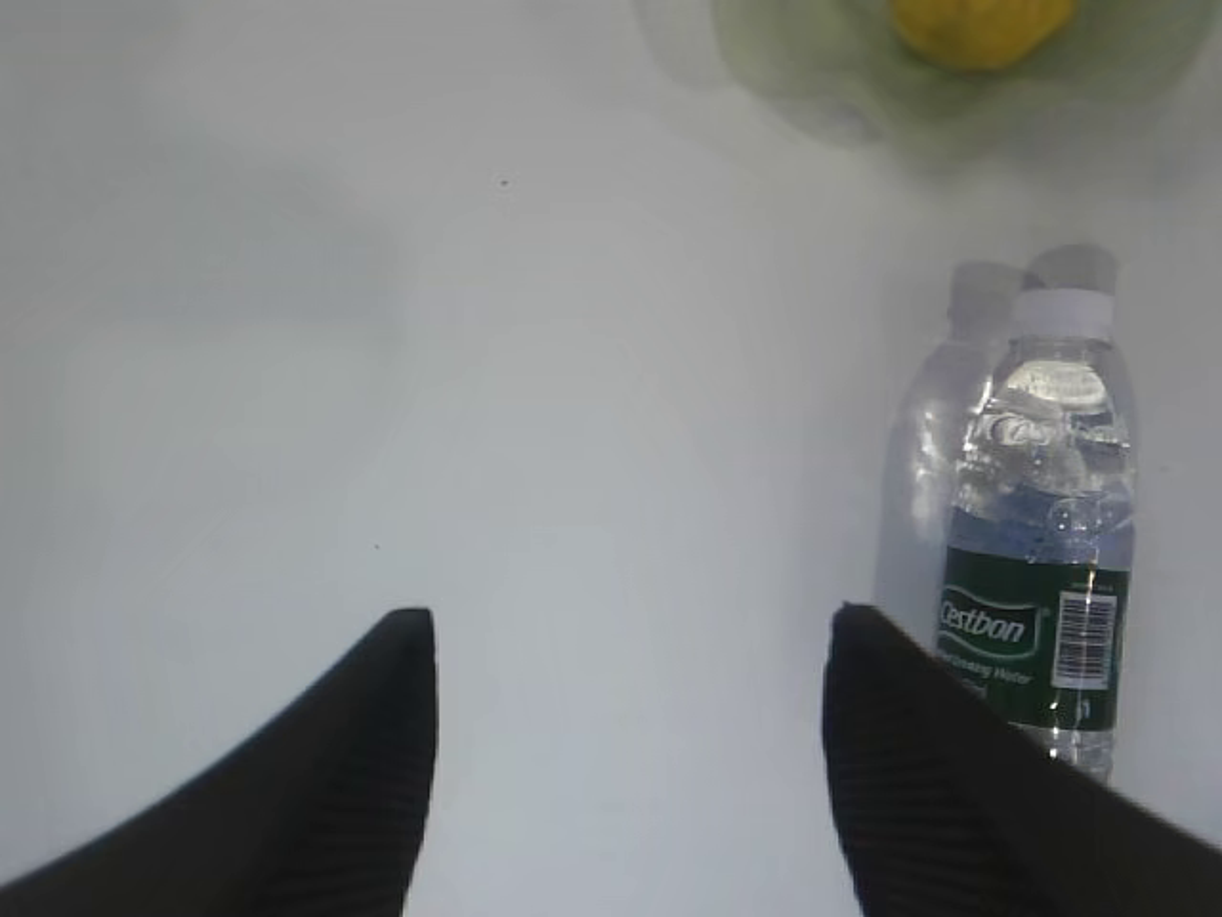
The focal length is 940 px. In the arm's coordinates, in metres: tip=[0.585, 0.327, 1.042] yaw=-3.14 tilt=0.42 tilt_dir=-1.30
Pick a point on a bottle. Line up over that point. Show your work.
Bottle: at (1033, 606)
Going straight down, the gripper lands at: (695, 530)
Error right in the picture ≈ 0.113 m
Error up in the picture ≈ -0.018 m
Picture right, in the arm's axes = (cos(yaw), sin(yaw)) = (cos(-3.14), sin(-3.14)) = (-1.000, -0.002)
Picture up, in the arm's axes = (-sin(yaw), cos(yaw)) = (0.002, -1.000)
Move = error right × picture right + error up × picture up = 0.113 × (-1.000, -0.002) + (-0.018) × (0.002, -1.000) = (-0.113, 0.018) m
Goal = tip + move = (0.585, 0.327) + (-0.113, 0.018) = (0.472, 0.345) m
Distance to move = √((-0.113)² + 0.018²) = 0.114 m
Lined up to begin with (within 0.02 m)? 0.114 ≥ 0.02, so no
